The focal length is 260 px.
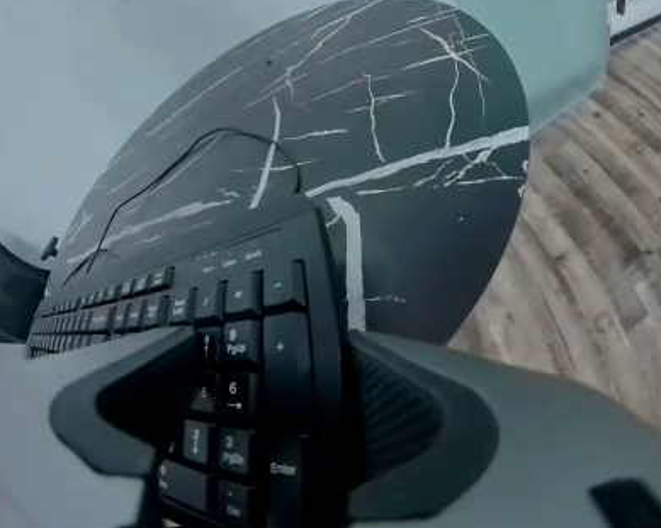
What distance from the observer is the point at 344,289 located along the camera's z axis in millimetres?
132

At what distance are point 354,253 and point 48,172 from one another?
3.730ft

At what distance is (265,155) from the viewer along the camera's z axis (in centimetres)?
20.2

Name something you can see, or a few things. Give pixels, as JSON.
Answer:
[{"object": "cable", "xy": [201, 138]}]

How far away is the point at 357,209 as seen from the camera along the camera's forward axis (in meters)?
0.15

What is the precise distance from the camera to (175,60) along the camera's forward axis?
0.44 m

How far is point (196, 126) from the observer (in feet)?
0.98

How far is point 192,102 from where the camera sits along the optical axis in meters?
0.36

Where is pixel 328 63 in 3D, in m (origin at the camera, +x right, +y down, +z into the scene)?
(0.010, -0.222, 0.237)

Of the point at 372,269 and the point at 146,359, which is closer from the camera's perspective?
the point at 146,359

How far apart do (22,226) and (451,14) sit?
165.5 centimetres

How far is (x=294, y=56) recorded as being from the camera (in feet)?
0.93

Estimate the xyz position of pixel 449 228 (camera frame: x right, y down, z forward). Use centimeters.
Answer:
(5.8, -1.5, 12.5)

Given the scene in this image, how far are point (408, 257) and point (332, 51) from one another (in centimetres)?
27.8

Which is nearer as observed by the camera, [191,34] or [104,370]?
[104,370]

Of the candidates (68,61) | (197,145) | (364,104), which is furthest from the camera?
(68,61)

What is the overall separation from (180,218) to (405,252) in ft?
0.64

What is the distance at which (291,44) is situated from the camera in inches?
12.23
